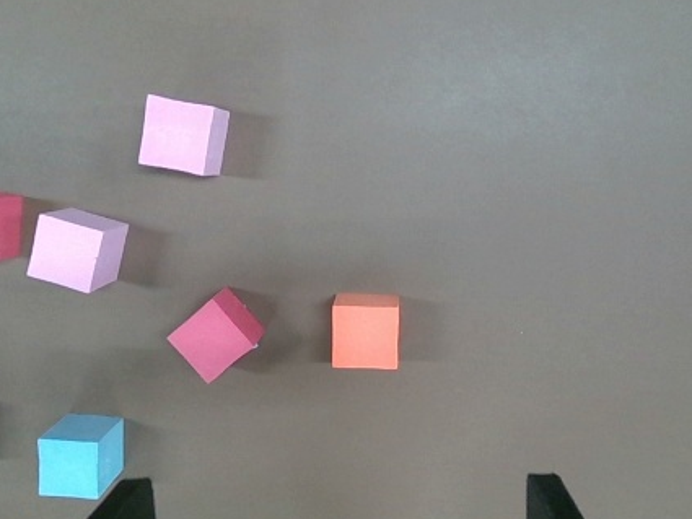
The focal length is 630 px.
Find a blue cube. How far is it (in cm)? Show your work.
Location: (80, 449)
Edges: (39, 456), (122, 456)
Apparent span = 122 − 39 = 83 px
True span ≈ 7.8 cm
Distance from the camera = focal length × true span ÷ apparent span = 630 × 7.8 ÷ 83 = 59.2 cm
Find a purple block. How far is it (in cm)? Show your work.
Location: (77, 246)
Edges: (35, 239), (122, 261)
Apparent span = √((122 − 35)² + (261 − 239)²) = 90 px
True span ≈ 8.0 cm
Distance from the camera = focal length × true span ÷ apparent span = 630 × 8.0 ÷ 90 = 56.0 cm
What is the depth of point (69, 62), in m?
0.605
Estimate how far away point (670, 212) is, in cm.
62.2
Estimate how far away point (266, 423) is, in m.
0.659
